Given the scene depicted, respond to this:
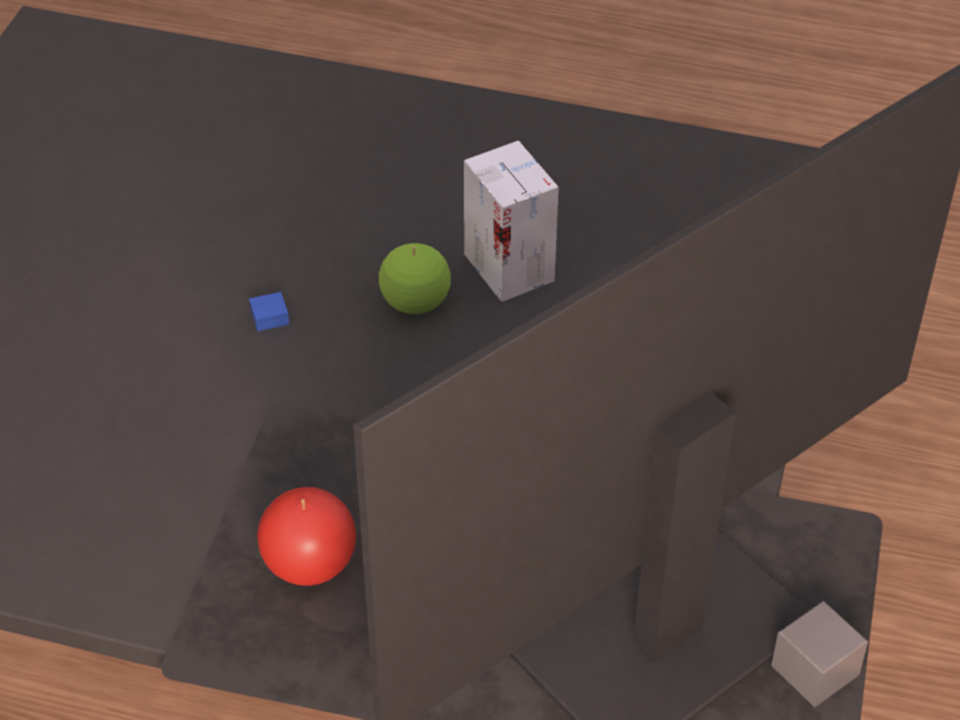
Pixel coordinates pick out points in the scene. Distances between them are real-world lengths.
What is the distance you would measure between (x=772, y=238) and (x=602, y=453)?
7.47 inches

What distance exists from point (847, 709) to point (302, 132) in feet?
2.821

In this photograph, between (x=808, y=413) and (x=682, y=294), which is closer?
(x=682, y=294)

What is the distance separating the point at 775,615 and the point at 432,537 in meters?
0.441

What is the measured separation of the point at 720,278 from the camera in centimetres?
128.0

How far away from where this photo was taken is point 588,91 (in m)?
3.141

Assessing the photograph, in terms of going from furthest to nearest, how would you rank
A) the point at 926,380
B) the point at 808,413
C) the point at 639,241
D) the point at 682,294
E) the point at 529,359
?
the point at 926,380
the point at 639,241
the point at 808,413
the point at 682,294
the point at 529,359

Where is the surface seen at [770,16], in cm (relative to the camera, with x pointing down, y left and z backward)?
(-59.8, -50.6, -328.1)

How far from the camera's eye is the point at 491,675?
1534 mm

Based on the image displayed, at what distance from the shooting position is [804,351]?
1.433 m

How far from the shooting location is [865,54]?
320.9 centimetres

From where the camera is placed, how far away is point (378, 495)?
1.158 m

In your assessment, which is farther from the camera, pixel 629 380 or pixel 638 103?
pixel 638 103

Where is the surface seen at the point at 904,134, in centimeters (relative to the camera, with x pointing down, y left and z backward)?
(-15.9, -30.0, -133.1)

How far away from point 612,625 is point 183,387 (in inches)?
18.60

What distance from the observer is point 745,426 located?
4.735ft

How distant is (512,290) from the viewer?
1821 millimetres
